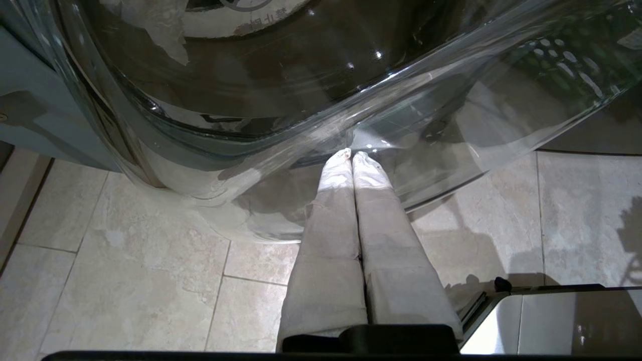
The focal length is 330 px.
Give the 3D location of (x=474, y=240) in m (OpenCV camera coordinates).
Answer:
(0.331, 0.121, 0.701)

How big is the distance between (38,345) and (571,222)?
1.163 m

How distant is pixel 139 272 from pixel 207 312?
180 millimetres

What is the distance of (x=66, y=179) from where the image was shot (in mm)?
793

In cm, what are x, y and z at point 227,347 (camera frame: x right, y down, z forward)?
(-19.0, 33.1, 66.4)

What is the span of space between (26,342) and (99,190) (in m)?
0.342

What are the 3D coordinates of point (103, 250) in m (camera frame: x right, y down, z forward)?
(-0.489, 0.149, 0.735)

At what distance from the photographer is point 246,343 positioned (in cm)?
65.9

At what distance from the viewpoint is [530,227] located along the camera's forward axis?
70.5 centimetres

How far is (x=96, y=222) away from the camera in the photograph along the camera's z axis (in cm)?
75.6

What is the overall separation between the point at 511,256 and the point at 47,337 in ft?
3.258

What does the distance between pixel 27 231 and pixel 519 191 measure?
1134mm

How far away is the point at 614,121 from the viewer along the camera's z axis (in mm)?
619

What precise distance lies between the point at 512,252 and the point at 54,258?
1011 mm

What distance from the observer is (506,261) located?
685mm

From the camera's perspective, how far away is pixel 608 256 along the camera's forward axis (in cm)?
67.9

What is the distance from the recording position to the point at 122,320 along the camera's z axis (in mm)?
686

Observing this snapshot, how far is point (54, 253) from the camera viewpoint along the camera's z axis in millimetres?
741
